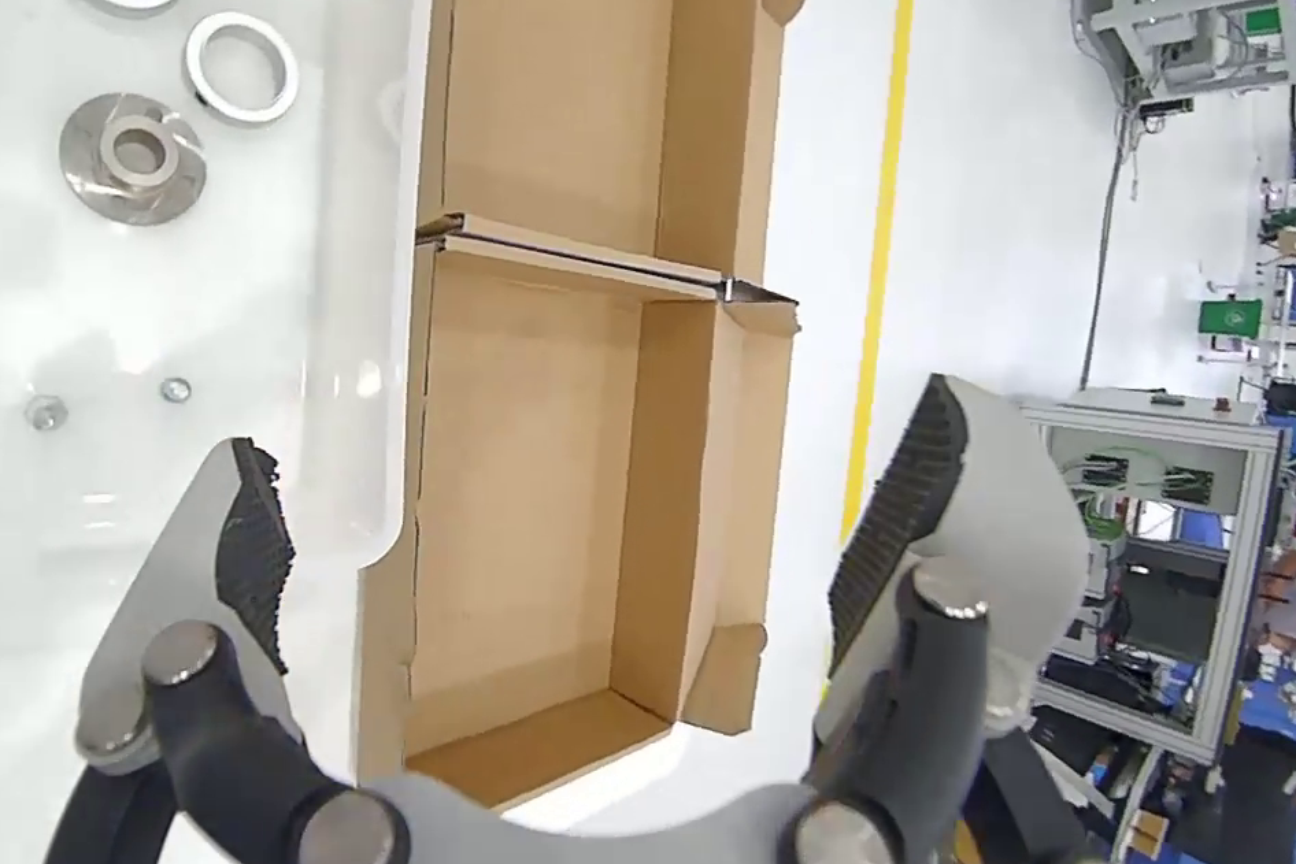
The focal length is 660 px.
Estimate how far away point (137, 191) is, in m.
0.279
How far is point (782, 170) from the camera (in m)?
1.681
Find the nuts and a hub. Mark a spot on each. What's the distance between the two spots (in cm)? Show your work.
Nuts: at (44, 411), depth ~ 28.4 cm
Hub: at (132, 158), depth ~ 28.2 cm
Offset across the image ~ 11.7 cm
Depth offset = 28.4 - 28.2 = 0.2 cm
Distance = sqrt(offset across the image**2 + depth offset**2) = sqrt(11.7**2 + 0.2**2) = 11.7 cm
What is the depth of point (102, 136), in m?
0.275
